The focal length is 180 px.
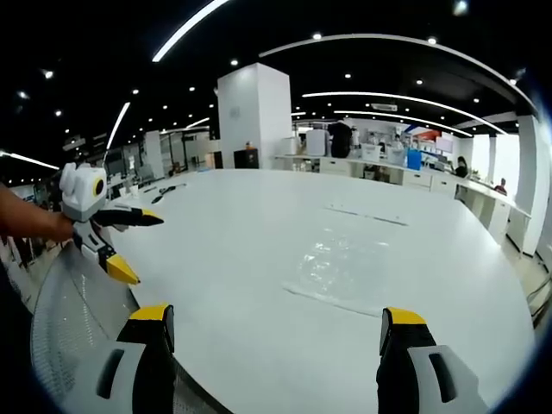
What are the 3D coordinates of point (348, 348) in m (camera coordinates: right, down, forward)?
(0.089, 0.158, 0.170)

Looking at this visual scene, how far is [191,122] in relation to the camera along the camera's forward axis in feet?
18.100

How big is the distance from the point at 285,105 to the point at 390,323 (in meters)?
3.581

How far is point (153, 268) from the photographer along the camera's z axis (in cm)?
32.2

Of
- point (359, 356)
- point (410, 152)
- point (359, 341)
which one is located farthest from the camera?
point (410, 152)

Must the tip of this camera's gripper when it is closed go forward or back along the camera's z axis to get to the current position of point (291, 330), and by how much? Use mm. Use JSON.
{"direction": "forward", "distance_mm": 79}

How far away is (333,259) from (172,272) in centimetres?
32.8

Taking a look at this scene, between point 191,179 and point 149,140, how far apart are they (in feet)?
18.429

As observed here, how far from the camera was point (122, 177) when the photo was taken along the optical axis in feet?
11.975

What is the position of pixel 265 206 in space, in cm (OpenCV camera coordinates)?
(-4.0, -5.0, 63.8)

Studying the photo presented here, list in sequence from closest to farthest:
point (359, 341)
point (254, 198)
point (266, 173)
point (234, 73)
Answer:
point (359, 341)
point (254, 198)
point (266, 173)
point (234, 73)

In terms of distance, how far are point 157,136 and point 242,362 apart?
23.061 ft

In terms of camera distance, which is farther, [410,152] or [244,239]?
[410,152]

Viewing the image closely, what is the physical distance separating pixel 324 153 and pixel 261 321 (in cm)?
256.5

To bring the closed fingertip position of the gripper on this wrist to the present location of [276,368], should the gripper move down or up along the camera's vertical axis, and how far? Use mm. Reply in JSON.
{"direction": "down", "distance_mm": 113}

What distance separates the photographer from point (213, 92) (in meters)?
3.734

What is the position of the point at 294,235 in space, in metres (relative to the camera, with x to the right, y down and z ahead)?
(0.043, 0.037, 0.441)

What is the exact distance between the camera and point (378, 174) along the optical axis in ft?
14.320

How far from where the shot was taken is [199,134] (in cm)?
602.3

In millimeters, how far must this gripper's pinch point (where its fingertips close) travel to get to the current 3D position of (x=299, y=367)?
117

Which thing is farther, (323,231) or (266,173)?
(266,173)

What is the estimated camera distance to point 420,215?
1.700ft

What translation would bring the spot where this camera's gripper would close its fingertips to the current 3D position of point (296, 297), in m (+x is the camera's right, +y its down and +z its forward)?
(0.019, 0.064, 0.133)

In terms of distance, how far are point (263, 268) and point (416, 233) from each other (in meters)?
0.434

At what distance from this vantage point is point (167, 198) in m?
0.834

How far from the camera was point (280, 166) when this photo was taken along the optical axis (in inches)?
121.30

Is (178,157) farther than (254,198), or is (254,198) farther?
(178,157)
